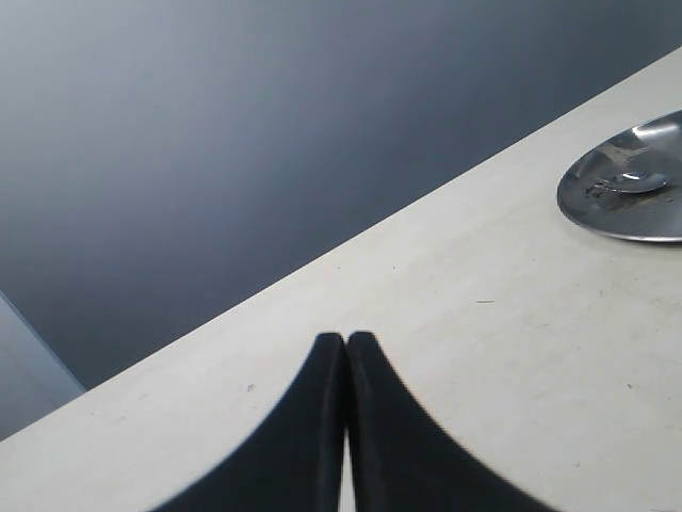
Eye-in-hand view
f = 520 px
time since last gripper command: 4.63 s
If you measured from the camera, would the steel plate near column 597, row 203 or the surface at column 330, row 52 be closer? -> steel plate near column 597, row 203
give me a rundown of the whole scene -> The view is tilted, showing a pale, slightly marked work surface with a plain blue-grey background behind it. A shiny round metal dish is partly cut off at the right edge. Dark gripper fingers reach in from the bottom, and most of the surface is empty.
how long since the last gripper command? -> It's been 4.63 s since the last gripper command.
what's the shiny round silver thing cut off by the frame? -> A metal plate or shallow dish
Which is at less depth: the surface at column 97, row 73 or the point near column 631, row 184? -> point near column 631, row 184
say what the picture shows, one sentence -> A tilted wrist-camera view of a mostly bare pale tabletop with a metal dish at the right edge and dark gripper fingers at the bottom.
